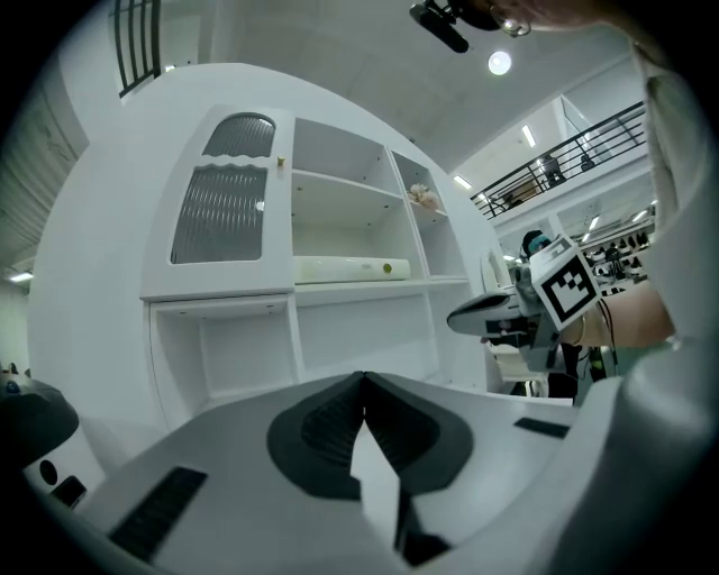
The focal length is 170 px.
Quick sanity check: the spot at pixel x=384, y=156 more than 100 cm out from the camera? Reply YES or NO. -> NO
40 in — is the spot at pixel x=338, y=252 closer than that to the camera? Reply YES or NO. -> YES
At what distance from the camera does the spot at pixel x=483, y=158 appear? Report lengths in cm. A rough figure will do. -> 339 cm
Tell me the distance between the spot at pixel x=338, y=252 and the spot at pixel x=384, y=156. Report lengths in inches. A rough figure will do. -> 18 in
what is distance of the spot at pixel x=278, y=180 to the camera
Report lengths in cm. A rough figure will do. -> 33 cm
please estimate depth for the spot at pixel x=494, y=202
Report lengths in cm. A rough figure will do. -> 326 cm
